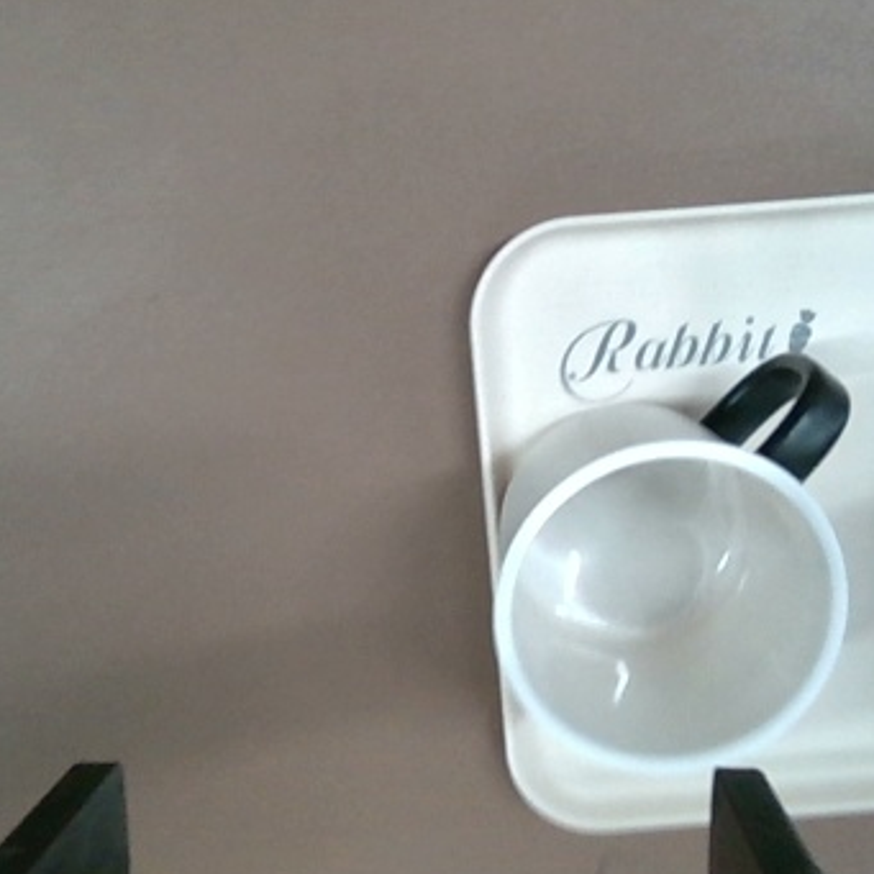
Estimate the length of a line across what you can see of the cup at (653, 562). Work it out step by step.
True size: about 9.2 cm
Edges: (501, 562), (841, 562)
Size in pixels = 841 - 501 = 340 px
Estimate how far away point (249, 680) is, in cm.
36.2
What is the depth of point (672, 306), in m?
0.330
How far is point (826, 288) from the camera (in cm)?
32.9
